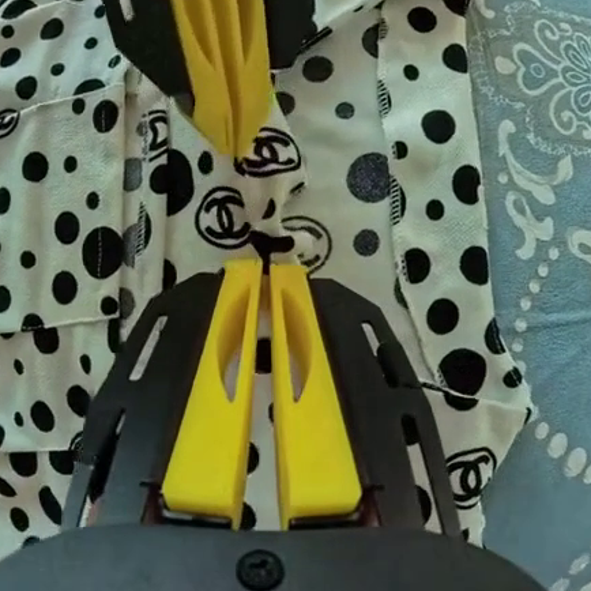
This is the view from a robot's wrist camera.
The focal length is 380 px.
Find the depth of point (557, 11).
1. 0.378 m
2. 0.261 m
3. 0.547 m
2.
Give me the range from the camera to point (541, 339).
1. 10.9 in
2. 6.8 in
1.
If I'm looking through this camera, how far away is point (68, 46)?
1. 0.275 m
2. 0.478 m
1.
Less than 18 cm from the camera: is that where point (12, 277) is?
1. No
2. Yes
1.
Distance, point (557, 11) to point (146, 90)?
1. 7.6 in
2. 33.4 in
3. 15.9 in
3.
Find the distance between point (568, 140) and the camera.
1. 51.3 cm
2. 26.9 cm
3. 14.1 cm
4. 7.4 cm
2.
